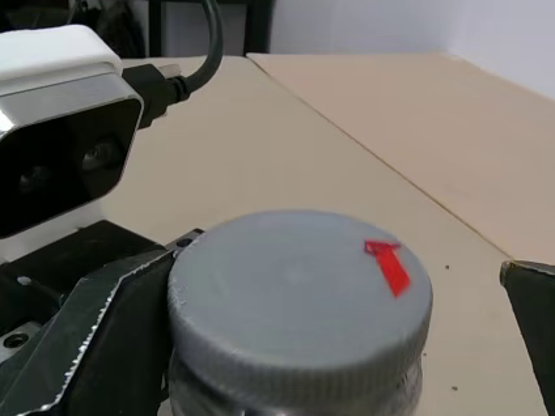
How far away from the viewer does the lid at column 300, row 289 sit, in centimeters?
8.5 centimeters.

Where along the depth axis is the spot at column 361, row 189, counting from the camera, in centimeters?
44.0 centimeters.

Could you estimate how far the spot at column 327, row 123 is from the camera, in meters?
0.562 meters.

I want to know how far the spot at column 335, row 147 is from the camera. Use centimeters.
51.2 centimeters.

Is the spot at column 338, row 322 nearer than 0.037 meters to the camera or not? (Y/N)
N.

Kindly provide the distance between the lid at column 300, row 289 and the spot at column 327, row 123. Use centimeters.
49.1 centimeters.

